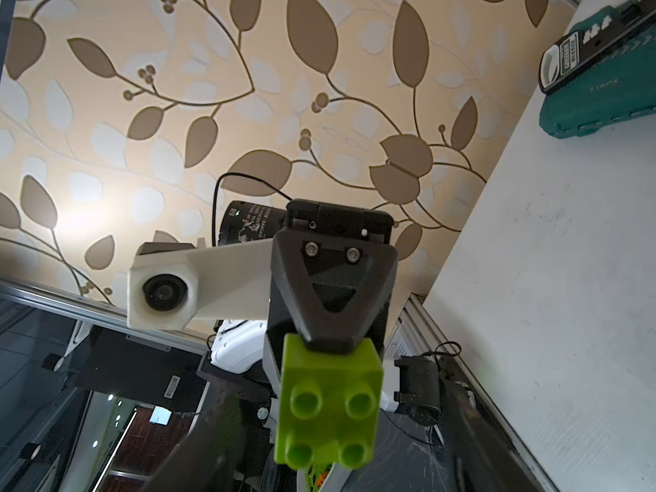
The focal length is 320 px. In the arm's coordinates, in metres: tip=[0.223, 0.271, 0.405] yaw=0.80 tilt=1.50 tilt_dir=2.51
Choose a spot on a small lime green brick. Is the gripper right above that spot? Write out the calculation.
Small lime green brick: at (329, 384)
Where the gripper would land: right of the picture
Gap right in the picture ≈ -0.005 m
Gap up in the picture ≈ 0.011 m
Picture right, in the arm's axes = (cos(yaw), sin(yaw)) = (cos(0.80), sin(0.80)) = (0.697, 0.717)
Picture up, in the arm's axes = (-sin(yaw), cos(yaw)) = (-0.717, 0.697)
Move = gap right × picture right + gap up × picture up = -0.005 × (0.697, 0.717) + 0.011 × (-0.717, 0.697) = (-0.011, 0.004) m
Goal = tip + move = (0.223, 0.271) + (-0.011, 0.004) = (0.212, 0.275) m
Length of the move = √((-0.011)² + 0.004²) = 0.012 m
Lined up (within 0.02 m)? 0.012 < 0.02, so yes
